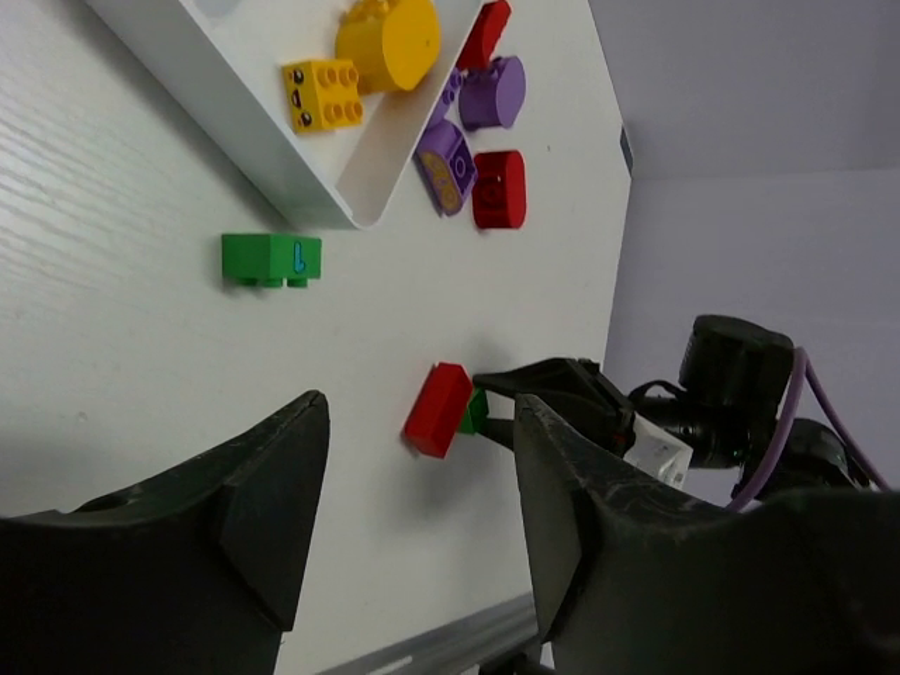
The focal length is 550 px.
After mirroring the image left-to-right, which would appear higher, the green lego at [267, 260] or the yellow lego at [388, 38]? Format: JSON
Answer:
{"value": "the yellow lego"}
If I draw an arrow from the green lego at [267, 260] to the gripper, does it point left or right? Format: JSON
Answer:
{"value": "right"}
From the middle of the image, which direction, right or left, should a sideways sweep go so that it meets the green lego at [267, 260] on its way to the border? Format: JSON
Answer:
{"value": "left"}
